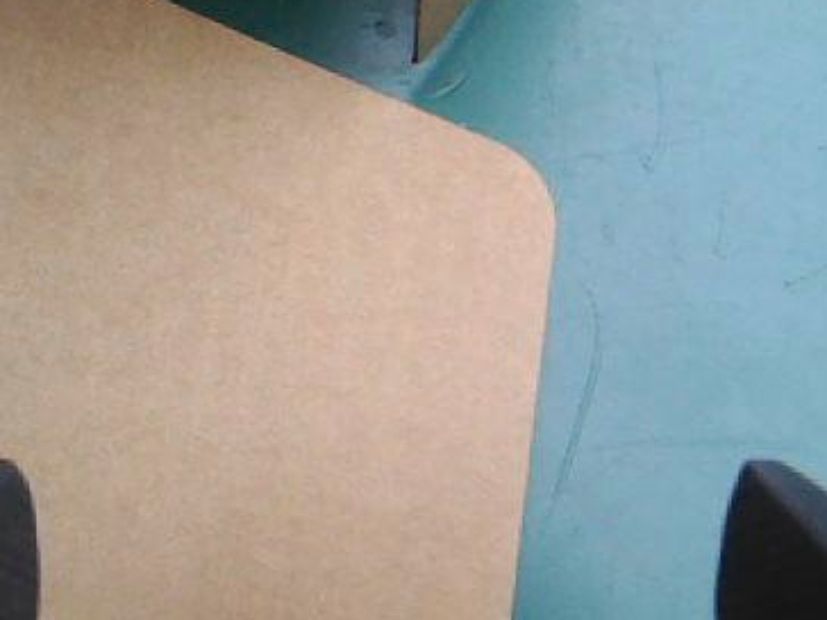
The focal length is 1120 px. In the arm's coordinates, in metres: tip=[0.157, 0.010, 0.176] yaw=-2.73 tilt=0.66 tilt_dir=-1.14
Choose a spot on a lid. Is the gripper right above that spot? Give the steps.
Lid: pixel (203, 434)
Where the gripper would land: (371, 558)
Gap right in the image ≈ -0.033 m
Gap up in the image ≈ 0.023 m
Image right, in the arm's axes = (cos(yaw), sin(yaw)) = (cos(-2.73), sin(-2.73)) = (-0.916, -0.400)
Image up, in the arm's axes = (-sin(yaw), cos(yaw)) = (0.400, -0.916)
Move = gap right × image right + gap up × image up = -0.033 × (-0.916, -0.400) + 0.023 × (0.400, -0.916) = (0.039, -0.008) m
New position = tip + move = (0.157, 0.010) + (0.039, -0.008) = (0.196, 0.002) m
Distance to move = √(0.039² + (-0.008)²) = 0.040 m
Lined up (within 0.02 m)? 0.040 ≥ 0.02, so no
